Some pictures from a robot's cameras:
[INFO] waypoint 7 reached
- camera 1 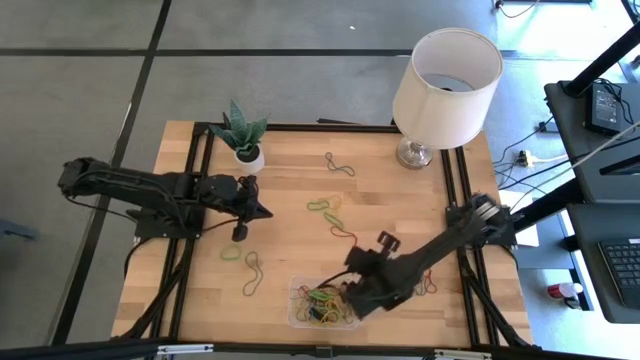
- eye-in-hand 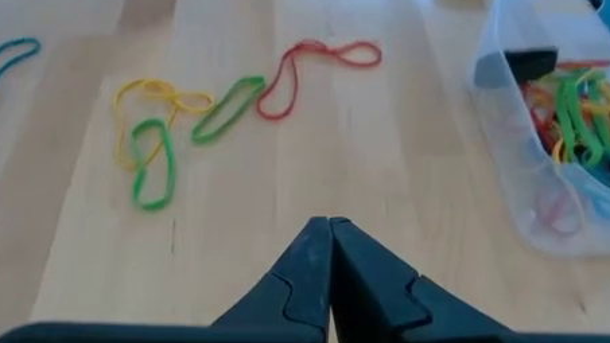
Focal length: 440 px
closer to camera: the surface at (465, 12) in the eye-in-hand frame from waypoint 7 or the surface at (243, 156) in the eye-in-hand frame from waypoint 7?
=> surface at (243, 156) in the eye-in-hand frame from waypoint 7
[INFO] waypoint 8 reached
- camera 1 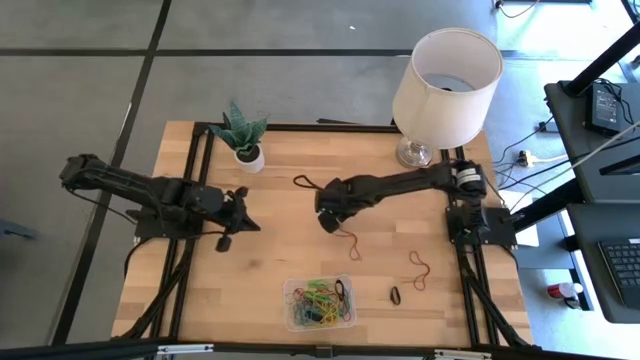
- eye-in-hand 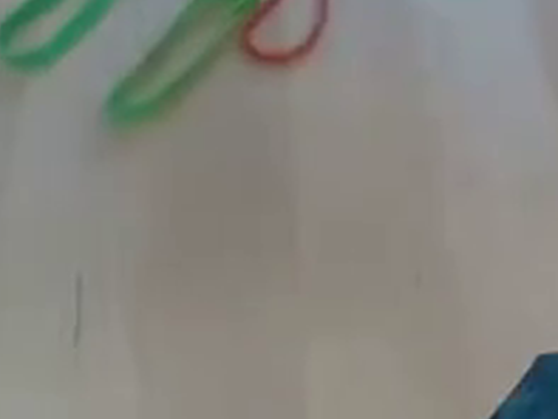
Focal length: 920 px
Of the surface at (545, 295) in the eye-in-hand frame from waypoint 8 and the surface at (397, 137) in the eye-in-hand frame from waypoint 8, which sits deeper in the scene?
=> surface at (397, 137) in the eye-in-hand frame from waypoint 8
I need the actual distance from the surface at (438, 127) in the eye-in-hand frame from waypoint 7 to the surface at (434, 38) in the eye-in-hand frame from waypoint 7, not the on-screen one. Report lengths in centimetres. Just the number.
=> 10.9
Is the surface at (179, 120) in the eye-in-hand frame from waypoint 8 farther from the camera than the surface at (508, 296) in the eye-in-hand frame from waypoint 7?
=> yep
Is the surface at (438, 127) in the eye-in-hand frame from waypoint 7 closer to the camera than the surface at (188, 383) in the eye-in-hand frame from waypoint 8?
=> nope
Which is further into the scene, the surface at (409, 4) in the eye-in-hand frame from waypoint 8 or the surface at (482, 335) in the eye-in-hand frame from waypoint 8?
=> surface at (409, 4) in the eye-in-hand frame from waypoint 8
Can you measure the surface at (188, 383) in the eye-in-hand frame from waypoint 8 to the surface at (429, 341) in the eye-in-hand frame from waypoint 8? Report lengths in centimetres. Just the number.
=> 7.0
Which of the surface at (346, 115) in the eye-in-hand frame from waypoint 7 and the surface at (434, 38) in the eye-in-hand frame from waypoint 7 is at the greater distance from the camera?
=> surface at (434, 38) in the eye-in-hand frame from waypoint 7
